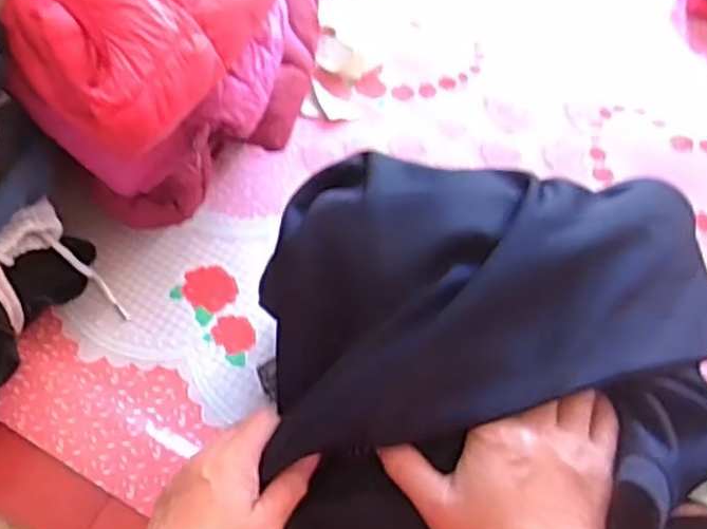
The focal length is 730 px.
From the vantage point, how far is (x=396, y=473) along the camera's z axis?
418 mm

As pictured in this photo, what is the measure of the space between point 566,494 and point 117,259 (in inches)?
20.61

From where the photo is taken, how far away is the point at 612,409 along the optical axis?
1.475 feet

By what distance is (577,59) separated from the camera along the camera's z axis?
0.954 metres

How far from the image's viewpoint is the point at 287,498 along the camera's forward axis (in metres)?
0.422

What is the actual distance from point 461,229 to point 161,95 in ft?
0.797

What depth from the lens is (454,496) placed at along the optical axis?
1.306 feet

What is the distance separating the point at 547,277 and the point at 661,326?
7.8cm

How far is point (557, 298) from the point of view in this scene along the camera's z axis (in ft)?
1.429

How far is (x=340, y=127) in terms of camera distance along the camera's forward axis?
85.4 centimetres

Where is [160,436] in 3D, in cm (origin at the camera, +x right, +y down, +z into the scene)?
(-19.0, 16.7, 67.0)

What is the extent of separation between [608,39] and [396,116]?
301mm

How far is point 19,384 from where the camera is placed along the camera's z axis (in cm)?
66.2

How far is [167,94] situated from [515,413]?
0.327 meters

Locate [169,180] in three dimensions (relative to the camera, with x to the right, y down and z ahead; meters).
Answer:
(-0.177, -0.078, 0.668)

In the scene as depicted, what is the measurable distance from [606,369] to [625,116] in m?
0.565

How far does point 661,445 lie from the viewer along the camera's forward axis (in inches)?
16.70

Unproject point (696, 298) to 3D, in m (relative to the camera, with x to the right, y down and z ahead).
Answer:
(0.211, 0.023, 0.498)
